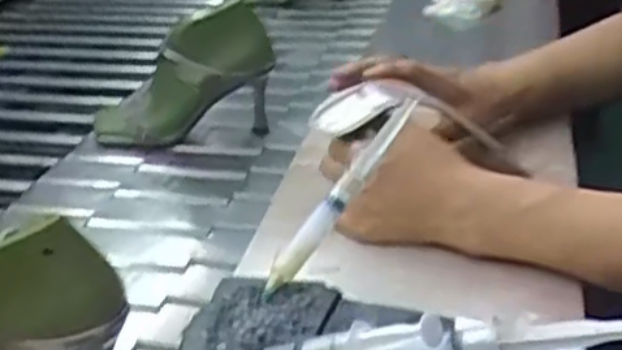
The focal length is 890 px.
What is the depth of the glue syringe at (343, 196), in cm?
56.5
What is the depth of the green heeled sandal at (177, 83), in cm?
102.0
